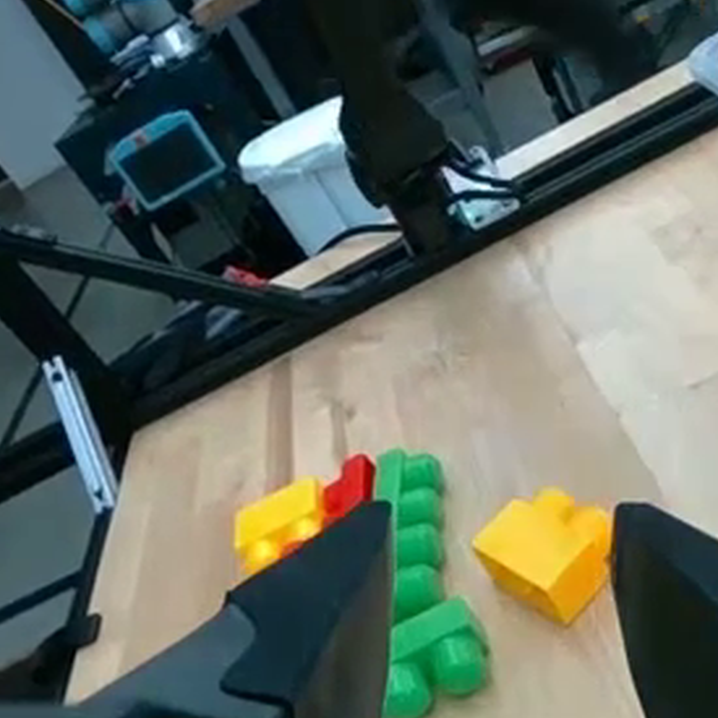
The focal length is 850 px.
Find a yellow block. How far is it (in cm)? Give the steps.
Position in the image: (280, 520)
Edges: (236, 546), (323, 503)
Span in the image = √((323 − 236)² + (546 − 503)²) = 97 px
Actual span ≈ 6.4 cm
Depth = focal length × actual span ÷ span in the image = 850 × 6.4 ÷ 97 = 56.1 cm
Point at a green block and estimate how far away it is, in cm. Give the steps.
Position in the image: (437, 643)
Edges: (408, 620), (442, 691)
Span in the image = √((442 − 408)² + (691 − 620)²) = 79 px
Actual span ≈ 3.9 cm
Depth = focal length × actual span ÷ span in the image = 850 × 3.9 ÷ 79 = 42.0 cm
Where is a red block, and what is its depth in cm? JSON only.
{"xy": [356, 471], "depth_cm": 56.5}
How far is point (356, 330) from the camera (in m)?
0.81
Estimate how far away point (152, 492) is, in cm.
74.8
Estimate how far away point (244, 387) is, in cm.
82.5
